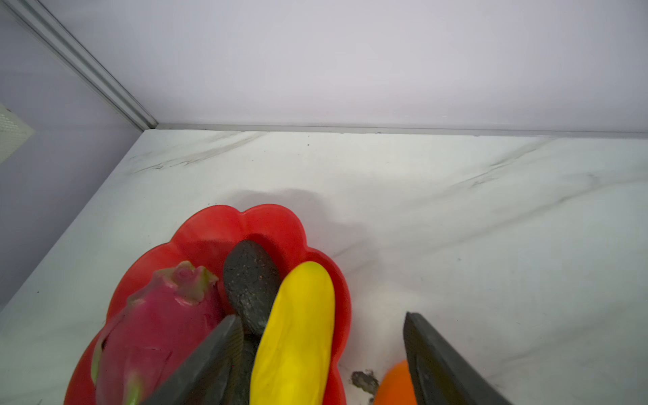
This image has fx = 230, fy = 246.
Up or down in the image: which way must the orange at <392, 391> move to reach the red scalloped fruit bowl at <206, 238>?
Up.
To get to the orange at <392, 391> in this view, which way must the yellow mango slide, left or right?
Right.
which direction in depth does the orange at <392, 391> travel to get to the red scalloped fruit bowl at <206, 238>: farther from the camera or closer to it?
Farther.
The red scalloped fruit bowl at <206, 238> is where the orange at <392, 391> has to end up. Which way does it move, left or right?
Left.
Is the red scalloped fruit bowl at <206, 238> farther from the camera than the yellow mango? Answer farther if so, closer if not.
Farther.
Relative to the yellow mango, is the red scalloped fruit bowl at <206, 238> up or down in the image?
Up.
